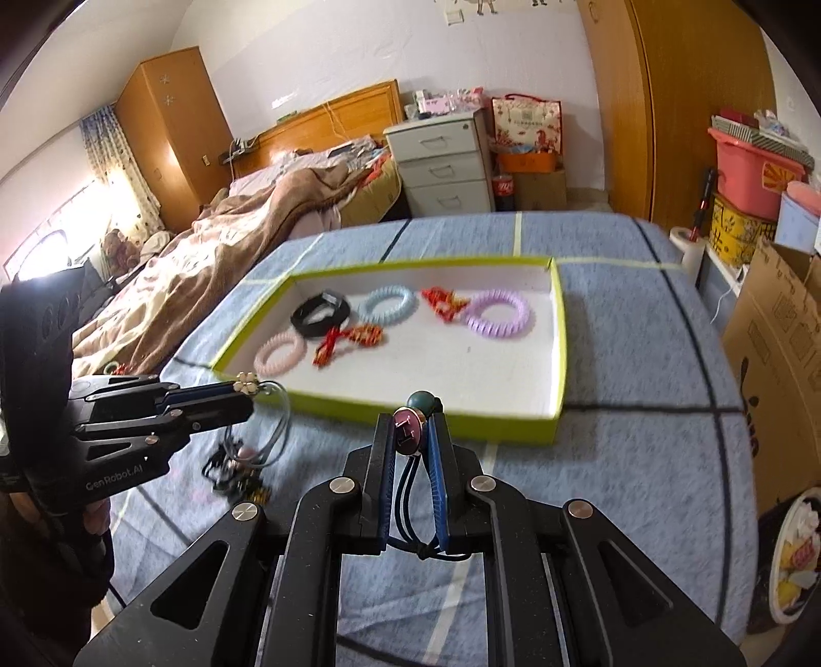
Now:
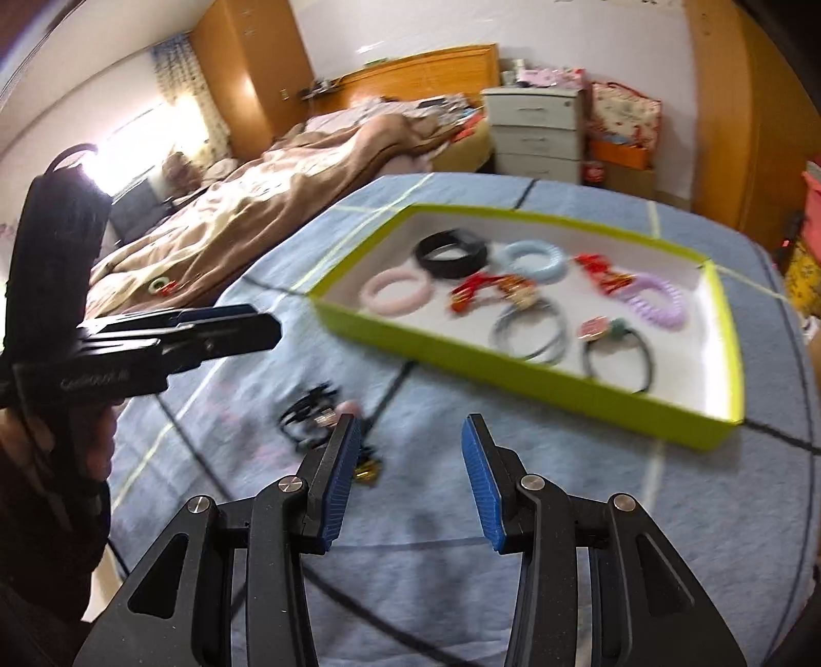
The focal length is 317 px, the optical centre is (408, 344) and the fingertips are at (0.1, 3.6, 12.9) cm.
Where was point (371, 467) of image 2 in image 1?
[262, 493]
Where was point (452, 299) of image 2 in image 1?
[316, 355]
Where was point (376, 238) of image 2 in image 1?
[264, 311]
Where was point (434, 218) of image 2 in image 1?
[310, 284]
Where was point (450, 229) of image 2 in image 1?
[321, 292]
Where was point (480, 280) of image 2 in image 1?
[339, 334]
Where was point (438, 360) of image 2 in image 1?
[305, 407]
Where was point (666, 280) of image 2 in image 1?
[513, 292]
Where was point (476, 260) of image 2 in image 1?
[337, 317]
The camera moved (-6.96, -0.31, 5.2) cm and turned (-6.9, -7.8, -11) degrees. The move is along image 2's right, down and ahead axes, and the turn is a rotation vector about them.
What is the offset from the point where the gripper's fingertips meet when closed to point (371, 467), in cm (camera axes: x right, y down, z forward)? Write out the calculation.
In image 1: (262, 493)
Lens distortion: too large to triangulate
Depth by eye ~ 15.2 cm
Right of the camera ~ -1.9 cm
Down from the camera ~ 6.3 cm
Offset = (right, down, depth) - fingertips = (-1.9, 6.3, 15.2) - (0.1, 3.6, 12.9) = (-2.0, 2.7, 2.3) cm
Between the fingers? no
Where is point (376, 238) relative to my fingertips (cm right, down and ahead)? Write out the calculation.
In image 1: (264, 311)
Lens distortion: too large to triangulate
Depth by eye ~ 26.3 cm
Right of the camera ~ -2.7 cm
Down from the camera ~ -9.2 cm
Offset = (right, down, depth) - fingertips = (-2.7, -9.2, 26.3) - (0.1, 3.6, 12.9) = (-2.8, -12.8, 13.4) cm
Between the fingers? no
